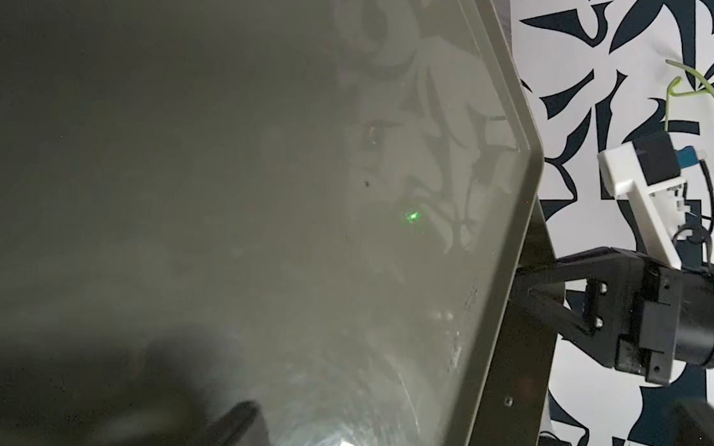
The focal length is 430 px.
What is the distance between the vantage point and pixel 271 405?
0.119 m

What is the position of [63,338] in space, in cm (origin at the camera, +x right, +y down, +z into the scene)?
(-4.9, 1.8, 9.2)

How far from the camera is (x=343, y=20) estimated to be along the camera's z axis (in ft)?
0.422

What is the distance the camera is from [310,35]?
0.121 m

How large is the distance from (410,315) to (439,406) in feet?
0.137

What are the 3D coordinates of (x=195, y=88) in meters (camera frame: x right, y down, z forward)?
(-0.033, -0.028, 0.102)

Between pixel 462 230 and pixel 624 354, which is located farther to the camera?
pixel 624 354

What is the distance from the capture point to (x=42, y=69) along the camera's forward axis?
8.6cm

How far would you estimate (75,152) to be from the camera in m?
0.090

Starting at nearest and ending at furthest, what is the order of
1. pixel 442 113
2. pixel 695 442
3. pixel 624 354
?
1. pixel 695 442
2. pixel 442 113
3. pixel 624 354

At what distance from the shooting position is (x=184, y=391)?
105 millimetres

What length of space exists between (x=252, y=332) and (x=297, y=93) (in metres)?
0.057

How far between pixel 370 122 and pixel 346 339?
2.44 inches

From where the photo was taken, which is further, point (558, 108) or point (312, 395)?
point (558, 108)

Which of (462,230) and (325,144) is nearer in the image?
(325,144)

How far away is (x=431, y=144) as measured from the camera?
159mm

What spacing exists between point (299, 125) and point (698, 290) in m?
0.258

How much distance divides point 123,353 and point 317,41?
0.268 feet

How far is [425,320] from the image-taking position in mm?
160

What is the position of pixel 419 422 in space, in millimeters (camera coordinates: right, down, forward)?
(24, 68, 162)

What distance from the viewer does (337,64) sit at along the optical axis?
0.127 metres

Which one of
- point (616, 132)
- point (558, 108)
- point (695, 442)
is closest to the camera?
point (695, 442)
